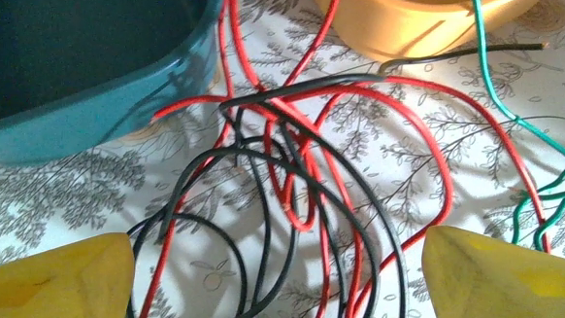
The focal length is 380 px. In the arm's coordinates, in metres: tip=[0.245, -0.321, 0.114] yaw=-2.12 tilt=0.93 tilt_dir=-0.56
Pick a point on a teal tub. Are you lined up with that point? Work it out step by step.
Teal tub: at (73, 2)
Going straight down, the gripper lands at: (275, 272)
Gap right in the image ≈ -0.132 m
Gap up in the image ≈ 0.168 m
Image right, in the arm's axes = (cos(yaw), sin(yaw)) = (cos(-2.12), sin(-2.12)) = (-0.522, -0.853)
Image up, in the arm's axes = (-sin(yaw), cos(yaw)) = (0.853, -0.522)
Move = gap right · image right + gap up · image up = -0.132 · (-0.522, -0.853) + 0.168 · (0.853, -0.522) = (0.212, 0.025) m
Target = tip + move = (0.245, -0.321) + (0.212, 0.025) = (0.457, -0.296) m
Length of the move = √(0.212² + 0.025²) = 0.213 m
Lined up (within 0.02 m)? 0.213 ≥ 0.02, so no
